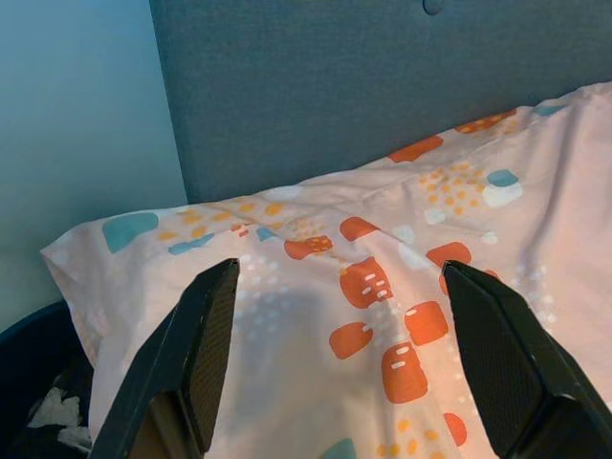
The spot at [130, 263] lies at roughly 11.0 inches from the camera.
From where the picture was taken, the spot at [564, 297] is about 10.5 inches away.
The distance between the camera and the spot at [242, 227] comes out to 12.0 inches.
